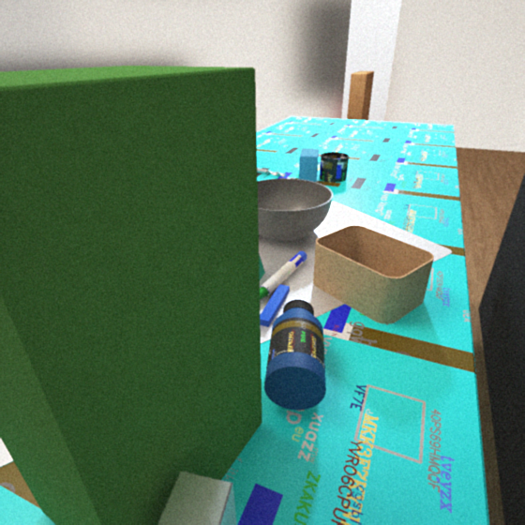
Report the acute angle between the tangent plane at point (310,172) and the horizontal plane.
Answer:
90 deg.
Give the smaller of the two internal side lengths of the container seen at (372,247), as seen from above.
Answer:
8 cm.
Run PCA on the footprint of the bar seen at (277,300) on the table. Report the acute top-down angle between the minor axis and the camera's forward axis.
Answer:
68 deg.
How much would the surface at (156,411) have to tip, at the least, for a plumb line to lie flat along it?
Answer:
0 deg.
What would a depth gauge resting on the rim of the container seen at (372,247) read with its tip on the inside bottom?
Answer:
5 cm.
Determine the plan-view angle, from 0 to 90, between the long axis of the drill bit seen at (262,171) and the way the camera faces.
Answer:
54 deg.
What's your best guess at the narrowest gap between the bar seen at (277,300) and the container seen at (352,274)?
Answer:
3 cm.
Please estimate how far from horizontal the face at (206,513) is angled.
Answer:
0 deg.
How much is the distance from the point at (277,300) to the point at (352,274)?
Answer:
8 cm.
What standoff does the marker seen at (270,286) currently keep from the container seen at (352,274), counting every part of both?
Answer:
3 cm.
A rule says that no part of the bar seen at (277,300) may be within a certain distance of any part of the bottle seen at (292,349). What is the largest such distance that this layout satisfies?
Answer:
2 cm.
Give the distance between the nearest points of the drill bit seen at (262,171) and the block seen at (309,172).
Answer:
3 cm.
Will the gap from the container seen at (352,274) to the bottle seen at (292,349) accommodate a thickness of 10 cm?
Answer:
No.
